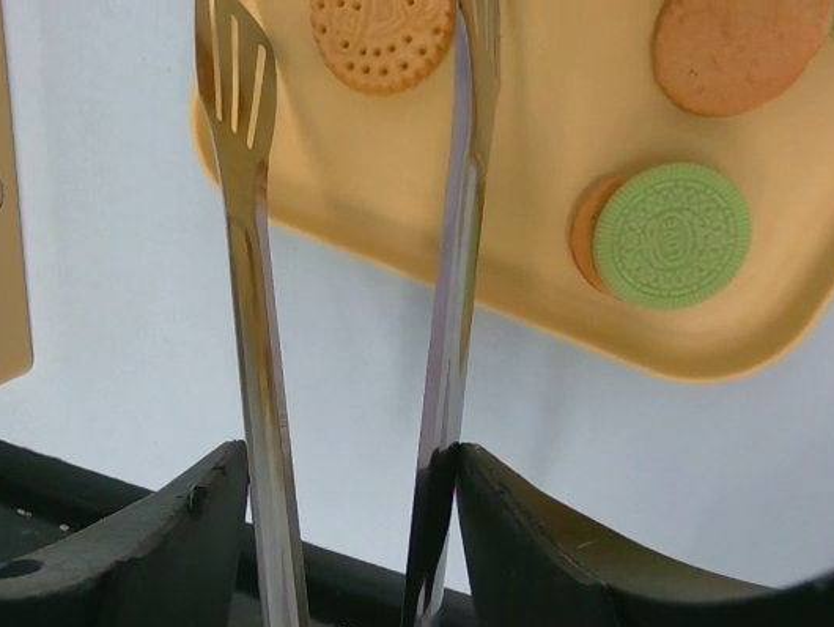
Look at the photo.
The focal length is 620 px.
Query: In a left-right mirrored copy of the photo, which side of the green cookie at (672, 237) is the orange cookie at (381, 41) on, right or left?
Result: right
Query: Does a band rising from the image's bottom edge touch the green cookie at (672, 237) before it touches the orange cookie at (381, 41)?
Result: yes
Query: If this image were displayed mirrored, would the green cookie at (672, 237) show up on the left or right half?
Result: left
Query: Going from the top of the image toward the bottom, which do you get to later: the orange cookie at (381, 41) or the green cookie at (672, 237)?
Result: the green cookie
